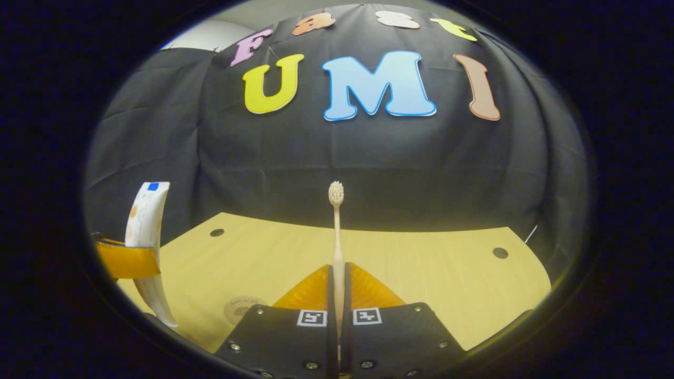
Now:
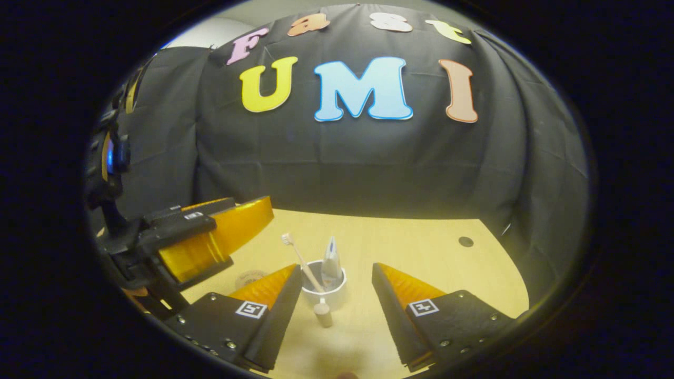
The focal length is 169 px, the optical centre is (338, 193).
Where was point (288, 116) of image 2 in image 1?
[295, 116]
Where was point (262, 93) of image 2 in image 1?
[266, 93]
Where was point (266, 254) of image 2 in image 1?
[265, 278]
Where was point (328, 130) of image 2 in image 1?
[340, 130]
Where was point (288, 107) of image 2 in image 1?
[294, 106]
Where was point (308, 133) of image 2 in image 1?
[317, 134]
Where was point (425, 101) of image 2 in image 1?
[446, 96]
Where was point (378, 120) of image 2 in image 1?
[397, 117]
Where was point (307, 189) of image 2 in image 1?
[317, 199]
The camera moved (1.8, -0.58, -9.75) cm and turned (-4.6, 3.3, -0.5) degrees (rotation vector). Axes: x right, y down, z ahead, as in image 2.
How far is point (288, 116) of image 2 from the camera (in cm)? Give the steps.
Match in image 1: (295, 116)
Lens distortion: too large to triangulate
Depth ~ 62.5 cm
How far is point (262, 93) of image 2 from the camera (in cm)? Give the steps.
Match in image 1: (266, 93)
Lens distortion: too large to triangulate
Depth ~ 60.5 cm
